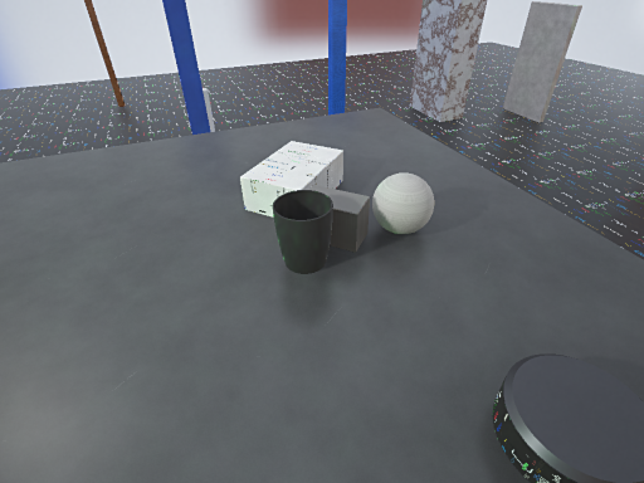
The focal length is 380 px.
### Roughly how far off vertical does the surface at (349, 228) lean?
0°.

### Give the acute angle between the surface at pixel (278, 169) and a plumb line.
90°.

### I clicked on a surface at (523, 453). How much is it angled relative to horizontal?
90°.

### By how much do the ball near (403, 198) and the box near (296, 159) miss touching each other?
7 cm.

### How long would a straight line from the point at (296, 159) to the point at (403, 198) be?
16 cm.

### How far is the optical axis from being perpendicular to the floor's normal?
37°.

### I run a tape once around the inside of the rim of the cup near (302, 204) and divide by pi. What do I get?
5 cm.

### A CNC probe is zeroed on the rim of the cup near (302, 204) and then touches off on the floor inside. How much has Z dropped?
6 cm.

